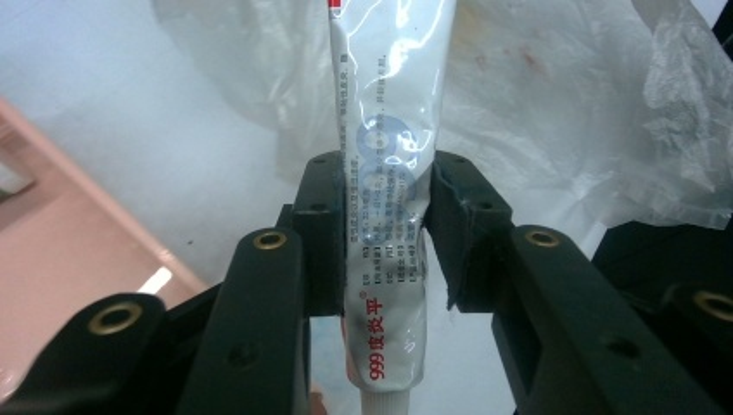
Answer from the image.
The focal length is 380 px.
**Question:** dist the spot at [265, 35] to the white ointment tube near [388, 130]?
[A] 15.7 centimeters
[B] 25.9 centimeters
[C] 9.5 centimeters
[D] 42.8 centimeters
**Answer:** [B]

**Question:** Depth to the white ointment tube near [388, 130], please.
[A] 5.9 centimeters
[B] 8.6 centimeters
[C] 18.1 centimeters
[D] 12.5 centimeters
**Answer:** [B]

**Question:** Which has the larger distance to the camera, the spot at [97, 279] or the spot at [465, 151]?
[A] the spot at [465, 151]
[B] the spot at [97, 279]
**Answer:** [A]

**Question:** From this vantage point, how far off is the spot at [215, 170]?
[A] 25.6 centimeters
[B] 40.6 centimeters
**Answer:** [A]

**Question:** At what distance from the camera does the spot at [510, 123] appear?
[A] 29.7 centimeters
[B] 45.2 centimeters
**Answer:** [A]

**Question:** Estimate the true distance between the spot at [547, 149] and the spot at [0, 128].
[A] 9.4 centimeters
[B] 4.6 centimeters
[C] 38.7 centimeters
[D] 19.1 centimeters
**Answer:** [C]

